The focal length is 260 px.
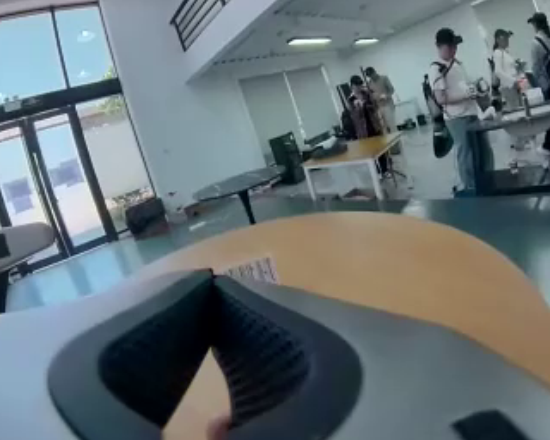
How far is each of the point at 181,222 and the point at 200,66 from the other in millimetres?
2525

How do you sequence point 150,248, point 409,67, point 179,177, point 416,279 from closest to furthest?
point 416,279 < point 150,248 < point 179,177 < point 409,67

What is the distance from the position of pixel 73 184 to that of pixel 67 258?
1194 mm

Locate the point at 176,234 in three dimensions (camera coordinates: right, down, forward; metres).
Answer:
(-1.348, 0.241, 3.477)

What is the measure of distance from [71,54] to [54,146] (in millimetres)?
1644

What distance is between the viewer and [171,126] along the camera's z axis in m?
3.940

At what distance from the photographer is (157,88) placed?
3675 millimetres

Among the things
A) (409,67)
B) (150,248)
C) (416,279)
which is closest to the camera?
(416,279)

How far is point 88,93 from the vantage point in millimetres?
3127

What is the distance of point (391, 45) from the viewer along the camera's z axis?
5.149 m

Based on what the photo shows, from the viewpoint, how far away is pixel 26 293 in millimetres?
2389

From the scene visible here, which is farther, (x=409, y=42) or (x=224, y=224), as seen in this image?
(x=409, y=42)

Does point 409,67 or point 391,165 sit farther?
point 409,67

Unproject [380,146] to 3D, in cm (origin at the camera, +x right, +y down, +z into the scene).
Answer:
(118.8, -75.2, 277.9)

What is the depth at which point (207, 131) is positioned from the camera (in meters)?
4.368

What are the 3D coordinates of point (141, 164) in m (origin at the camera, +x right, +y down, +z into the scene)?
(-2.238, -0.878, 3.927)

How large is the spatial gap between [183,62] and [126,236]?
3.169 metres

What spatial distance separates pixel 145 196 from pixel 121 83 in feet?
6.670

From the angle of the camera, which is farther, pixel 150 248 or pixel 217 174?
pixel 217 174

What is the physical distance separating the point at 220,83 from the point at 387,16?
11.728ft

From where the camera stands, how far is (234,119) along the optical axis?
468.9 centimetres

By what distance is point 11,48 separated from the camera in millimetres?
2134

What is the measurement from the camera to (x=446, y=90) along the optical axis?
6.760 feet
